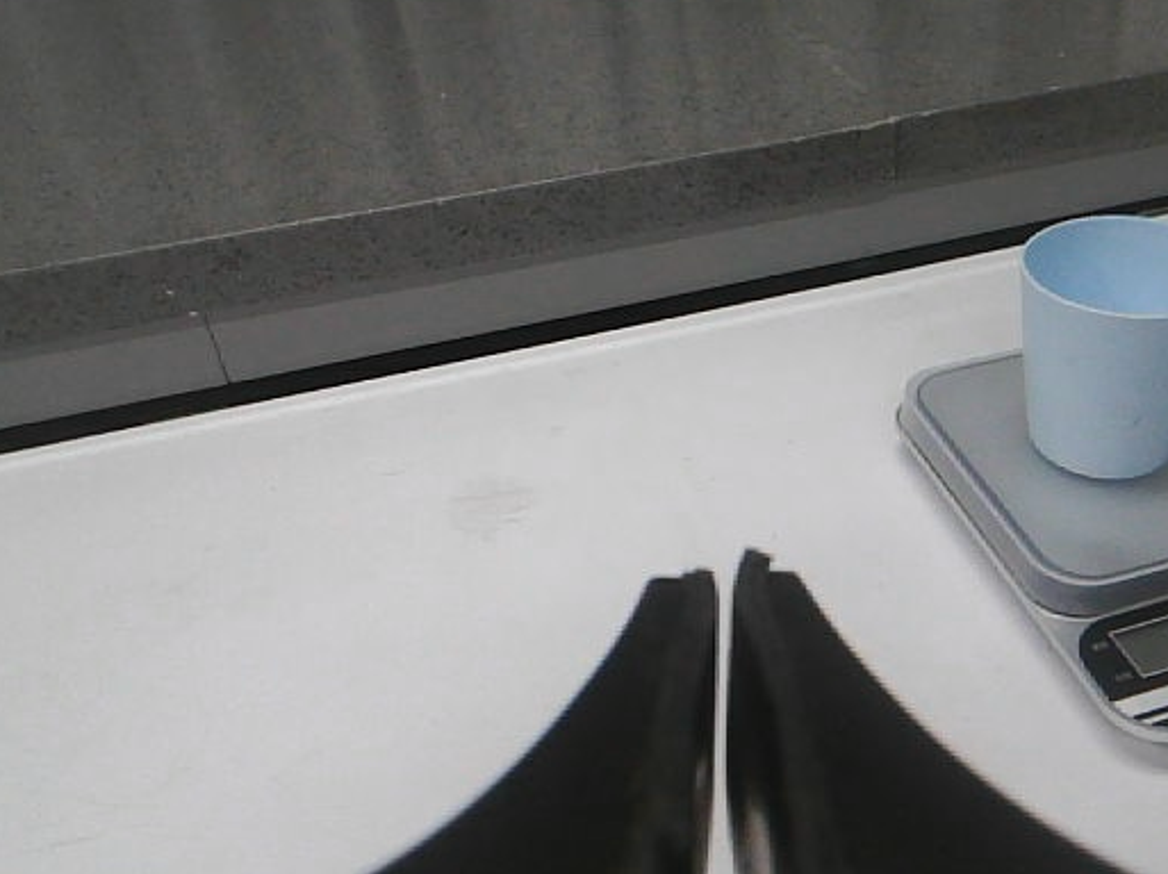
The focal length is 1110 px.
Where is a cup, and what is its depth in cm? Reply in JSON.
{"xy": [1128, 292], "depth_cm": 44.4}
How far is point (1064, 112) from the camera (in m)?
0.635
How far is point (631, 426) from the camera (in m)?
0.552
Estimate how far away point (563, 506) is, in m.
0.505
